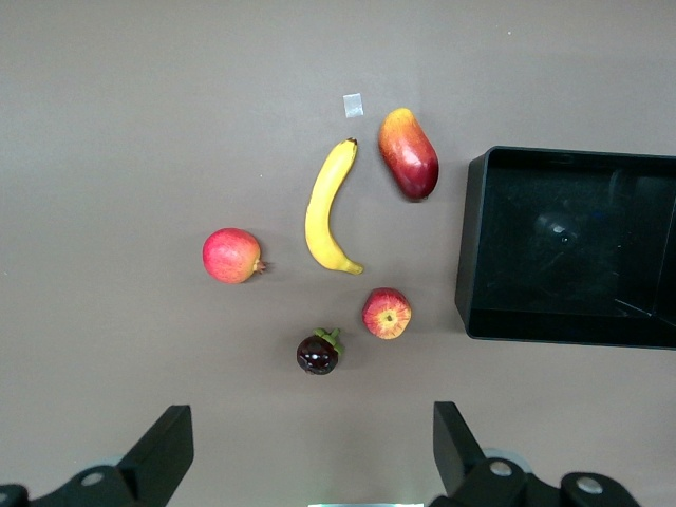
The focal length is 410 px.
### How far would the fingers have to move in a straight line to touch the banana located at (327, 252)? Measure in cm.
It measures 42.0cm.

### left or right of the gripper, the small red apple located at (386, 314)?
Going by the photo, right.

### How far forward, along the gripper's axis, is the small red apple located at (386, 314) from the tips of the jaws? Measure in cm.
The small red apple located at (386, 314) is 39.3cm ahead.

